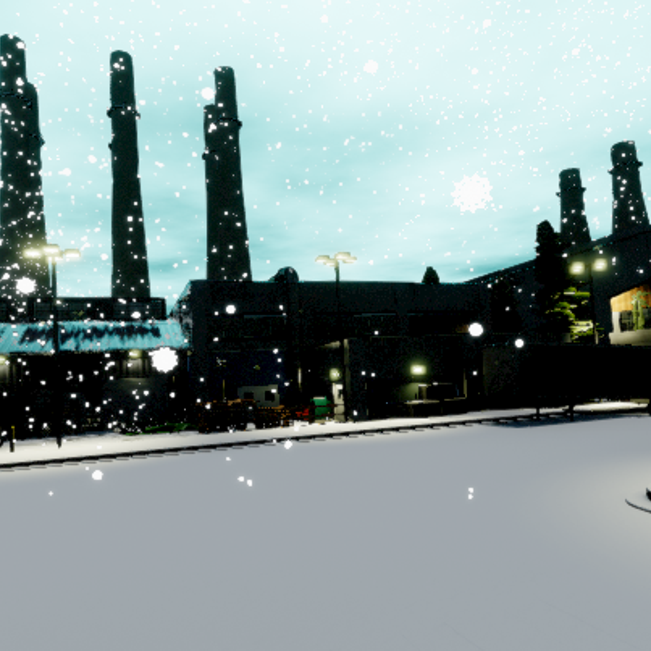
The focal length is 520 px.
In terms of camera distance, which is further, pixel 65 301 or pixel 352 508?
pixel 65 301

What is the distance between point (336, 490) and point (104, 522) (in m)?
5.66

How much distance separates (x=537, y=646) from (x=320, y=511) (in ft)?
20.9

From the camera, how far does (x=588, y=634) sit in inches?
217

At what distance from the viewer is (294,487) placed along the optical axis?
45.5 feet

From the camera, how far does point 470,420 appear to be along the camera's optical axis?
1103 inches

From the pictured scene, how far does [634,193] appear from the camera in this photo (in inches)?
2439

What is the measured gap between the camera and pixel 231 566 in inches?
312

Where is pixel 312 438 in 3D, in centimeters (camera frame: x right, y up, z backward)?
(-69, -555, -2457)

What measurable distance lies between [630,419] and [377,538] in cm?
2294

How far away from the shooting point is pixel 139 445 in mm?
24026

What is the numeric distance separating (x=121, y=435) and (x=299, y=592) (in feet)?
91.4

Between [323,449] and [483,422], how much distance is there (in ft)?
36.9

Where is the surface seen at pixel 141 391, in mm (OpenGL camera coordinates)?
(-14950, -5507, -40678)

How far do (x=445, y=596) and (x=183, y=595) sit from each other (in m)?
3.53

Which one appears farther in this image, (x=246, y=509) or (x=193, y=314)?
(x=193, y=314)

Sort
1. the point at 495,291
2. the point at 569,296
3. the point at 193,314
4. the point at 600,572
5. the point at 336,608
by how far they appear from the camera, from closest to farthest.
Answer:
the point at 336,608 < the point at 600,572 < the point at 193,314 < the point at 569,296 < the point at 495,291

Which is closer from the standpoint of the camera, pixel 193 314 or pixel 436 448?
pixel 436 448

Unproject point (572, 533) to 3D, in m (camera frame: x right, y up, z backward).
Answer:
(4.21, -3.61, -8.90)

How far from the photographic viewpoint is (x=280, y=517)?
1074 centimetres

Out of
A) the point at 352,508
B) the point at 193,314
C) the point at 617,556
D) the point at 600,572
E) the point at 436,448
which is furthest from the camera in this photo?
the point at 193,314

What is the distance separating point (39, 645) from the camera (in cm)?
560

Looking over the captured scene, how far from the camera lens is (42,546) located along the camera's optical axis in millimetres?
9372
